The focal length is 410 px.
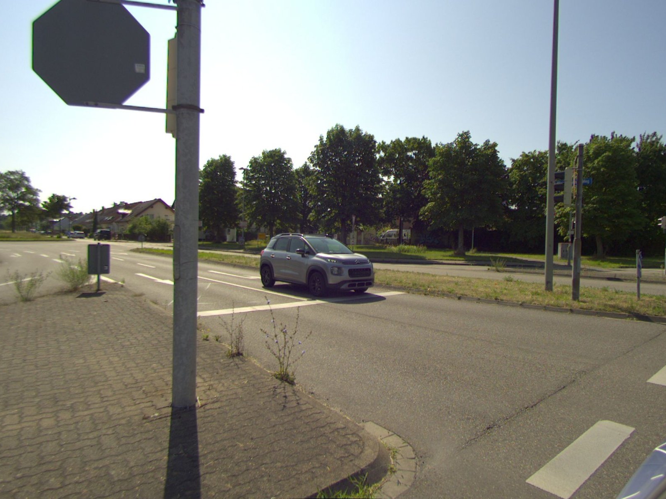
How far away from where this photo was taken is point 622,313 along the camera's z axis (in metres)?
8.33

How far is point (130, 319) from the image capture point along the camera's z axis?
23.2 ft

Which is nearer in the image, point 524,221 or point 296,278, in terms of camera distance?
point 296,278

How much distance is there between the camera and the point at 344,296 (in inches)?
427

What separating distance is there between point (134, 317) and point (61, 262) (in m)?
4.49

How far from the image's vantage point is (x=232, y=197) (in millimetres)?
52291

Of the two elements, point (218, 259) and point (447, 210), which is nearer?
point (218, 259)

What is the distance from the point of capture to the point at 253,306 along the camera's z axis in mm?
9114

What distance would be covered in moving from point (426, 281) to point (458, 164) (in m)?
21.8

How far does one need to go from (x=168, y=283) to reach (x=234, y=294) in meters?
3.35

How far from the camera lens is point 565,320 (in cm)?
770

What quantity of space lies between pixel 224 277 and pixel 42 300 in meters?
7.08

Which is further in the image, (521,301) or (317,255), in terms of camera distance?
(317,255)

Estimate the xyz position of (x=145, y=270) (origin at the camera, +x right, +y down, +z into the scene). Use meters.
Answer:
(-8.21, 0.86, 18.18)

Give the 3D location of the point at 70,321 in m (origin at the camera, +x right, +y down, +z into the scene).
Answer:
(-4.32, 1.14, 6.88)

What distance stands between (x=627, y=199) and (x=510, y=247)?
16.0 m

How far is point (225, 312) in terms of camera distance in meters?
8.49

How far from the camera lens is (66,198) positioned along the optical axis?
220 feet

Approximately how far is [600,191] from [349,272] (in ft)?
99.4

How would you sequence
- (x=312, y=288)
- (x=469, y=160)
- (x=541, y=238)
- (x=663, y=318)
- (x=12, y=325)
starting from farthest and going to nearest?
1. (x=541, y=238)
2. (x=469, y=160)
3. (x=312, y=288)
4. (x=663, y=318)
5. (x=12, y=325)

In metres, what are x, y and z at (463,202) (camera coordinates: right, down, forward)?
(10.31, -3.57, 32.35)

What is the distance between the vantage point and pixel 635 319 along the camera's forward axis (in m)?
8.31

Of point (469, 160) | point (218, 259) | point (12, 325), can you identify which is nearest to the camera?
point (12, 325)
